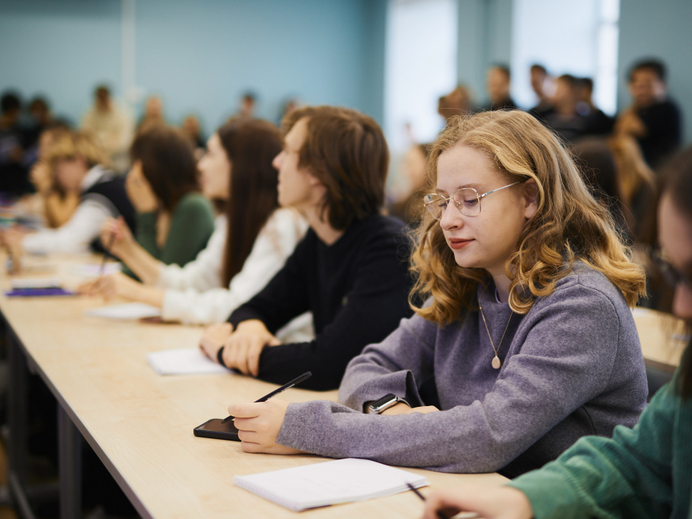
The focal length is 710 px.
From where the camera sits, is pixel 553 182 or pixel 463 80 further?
pixel 463 80

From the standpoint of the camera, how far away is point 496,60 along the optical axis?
7816 mm

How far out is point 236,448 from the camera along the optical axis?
1124mm

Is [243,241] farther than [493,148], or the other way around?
[243,241]

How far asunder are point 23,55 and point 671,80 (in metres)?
7.83

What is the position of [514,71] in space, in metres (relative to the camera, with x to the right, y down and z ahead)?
(1.81, -2.01, 7.56)

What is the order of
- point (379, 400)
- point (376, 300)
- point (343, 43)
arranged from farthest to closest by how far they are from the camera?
point (343, 43) → point (376, 300) → point (379, 400)

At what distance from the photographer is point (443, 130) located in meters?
1.34

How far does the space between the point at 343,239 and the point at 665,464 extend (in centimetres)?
104

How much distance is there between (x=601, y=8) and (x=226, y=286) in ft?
18.6

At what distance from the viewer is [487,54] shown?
798 centimetres

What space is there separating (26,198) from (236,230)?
15.5ft

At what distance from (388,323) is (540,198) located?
0.54 m

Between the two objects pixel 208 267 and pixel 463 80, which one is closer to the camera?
pixel 208 267

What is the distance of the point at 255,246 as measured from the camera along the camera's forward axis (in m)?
2.29

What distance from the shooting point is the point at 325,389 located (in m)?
1.50

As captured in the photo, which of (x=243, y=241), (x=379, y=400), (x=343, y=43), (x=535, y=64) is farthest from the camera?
(x=343, y=43)

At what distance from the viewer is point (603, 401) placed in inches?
42.6

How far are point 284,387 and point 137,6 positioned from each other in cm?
964

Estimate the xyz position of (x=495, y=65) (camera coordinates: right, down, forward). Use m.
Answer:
(1.44, -1.87, 6.82)

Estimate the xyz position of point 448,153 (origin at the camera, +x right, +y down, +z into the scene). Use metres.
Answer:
(0.18, -0.18, 1.23)

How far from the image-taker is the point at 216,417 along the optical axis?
4.18 ft

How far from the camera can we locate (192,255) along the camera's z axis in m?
2.90
